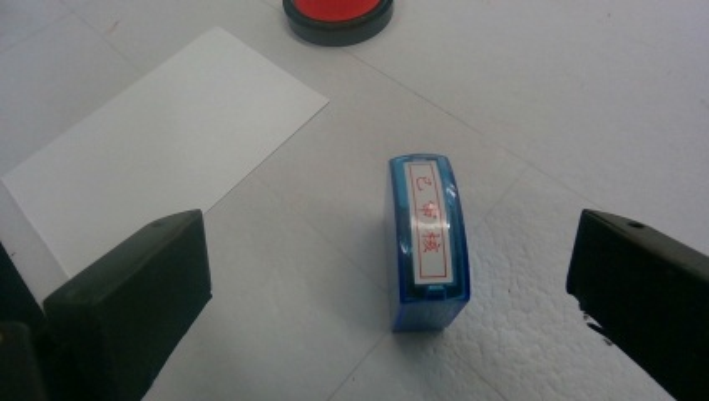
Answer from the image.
[request] How far do you reckon the surface at <86, 152> is from the surface at <49, 152>?
[reply] 2.2cm
[request] How far do you reckon the surface at <571, 97> is from the surface at <206, 141>?
[reply] 19.4cm
[request] How far do you reckon the surface at <562, 256> is from the surface at <634, 338>?
[reply] 8.5cm
[request] How far does the surface at <571, 97> lie from the point of view of this shot?
[reply] 18.8cm
[request] I'd like to know how much farther the surface at <86, 152> is than the surface at <634, 338> from where the camera is.
[reply] 12.5cm
[request] What depth does the camera see the surface at <49, 152> at?
[reply] 20.1cm
[request] What depth would a depth sensor at the camera report for the surface at <562, 256>?
[reply] 15.2cm
[request] Is the surface at <206, 141> nearer to the point the photo was taken from than the surface at <552, 345>?
[reply] No
